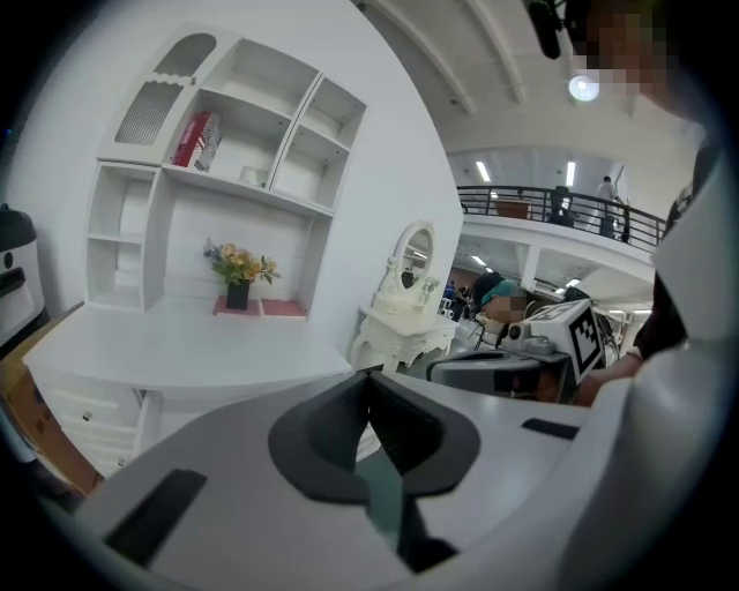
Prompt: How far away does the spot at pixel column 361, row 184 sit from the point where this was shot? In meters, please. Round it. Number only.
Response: 1.02

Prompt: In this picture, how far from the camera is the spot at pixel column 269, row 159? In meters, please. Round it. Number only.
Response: 0.65

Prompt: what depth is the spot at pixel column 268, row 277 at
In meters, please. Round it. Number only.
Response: 0.64

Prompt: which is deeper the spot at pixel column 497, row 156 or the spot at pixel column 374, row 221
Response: spot at pixel column 497, row 156

